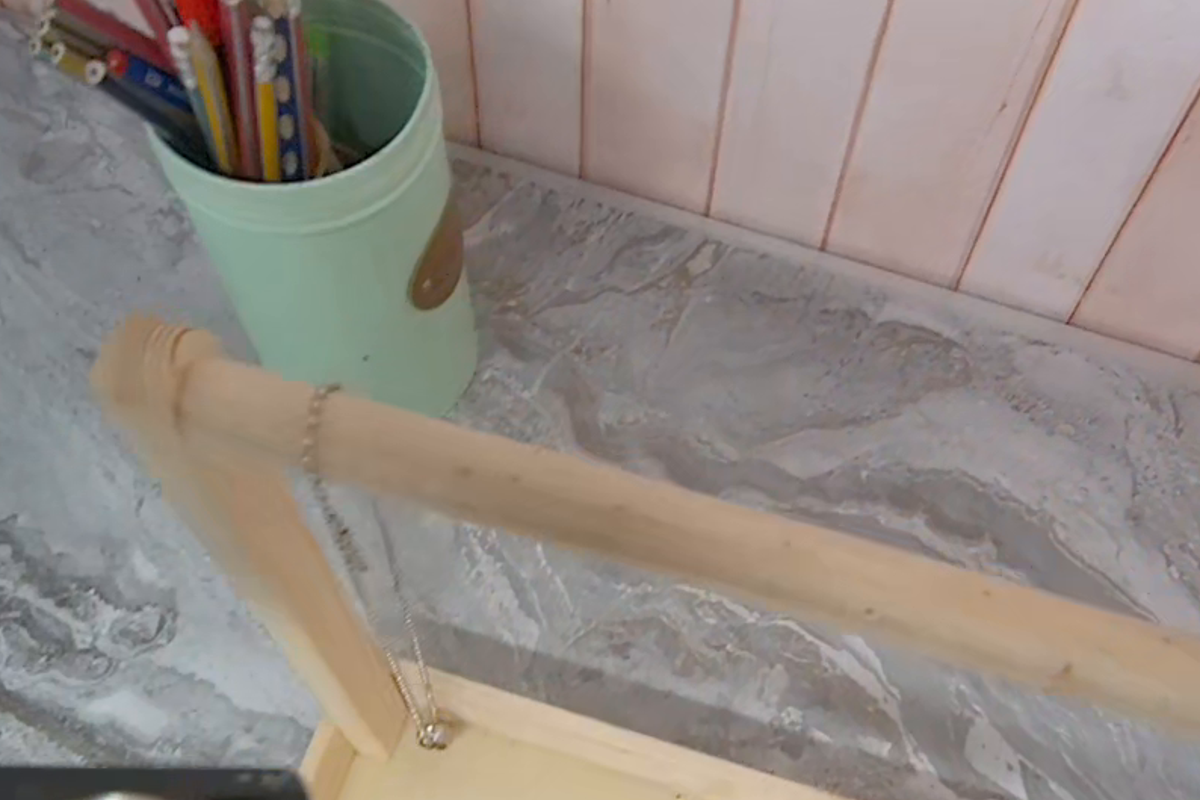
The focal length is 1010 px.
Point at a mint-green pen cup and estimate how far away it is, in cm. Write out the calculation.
Location: (340, 256)
Edge pixels: (221, 279), (447, 163)
Size in the image = sqrt((447 - 221)^2 + (279 - 163)^2) = 254 px
Actual size ≈ 10.2 cm
Distance from the camera = focal length * actual size / size in the image = 1010 * 10.2 / 254 = 40.6 cm
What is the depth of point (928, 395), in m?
0.524
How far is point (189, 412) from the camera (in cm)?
21.5
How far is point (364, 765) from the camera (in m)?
0.430
